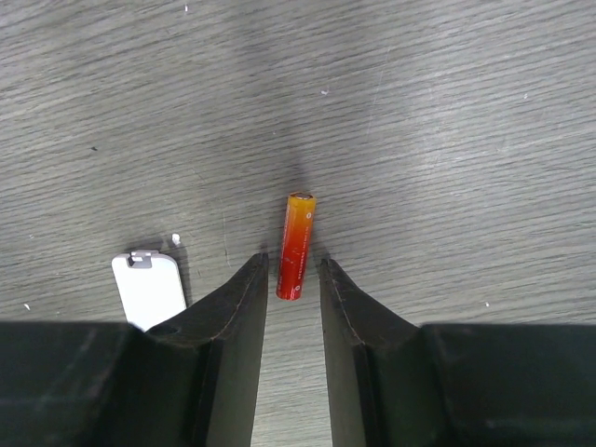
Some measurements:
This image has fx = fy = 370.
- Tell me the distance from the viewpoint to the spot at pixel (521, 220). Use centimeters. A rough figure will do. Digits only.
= 14
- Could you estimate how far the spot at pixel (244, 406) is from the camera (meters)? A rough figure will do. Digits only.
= 0.09
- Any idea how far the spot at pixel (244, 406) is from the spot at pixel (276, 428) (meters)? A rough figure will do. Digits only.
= 0.11
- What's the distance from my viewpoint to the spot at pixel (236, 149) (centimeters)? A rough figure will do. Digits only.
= 13
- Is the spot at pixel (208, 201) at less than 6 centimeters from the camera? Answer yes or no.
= No.
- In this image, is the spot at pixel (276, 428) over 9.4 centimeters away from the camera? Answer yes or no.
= Yes.
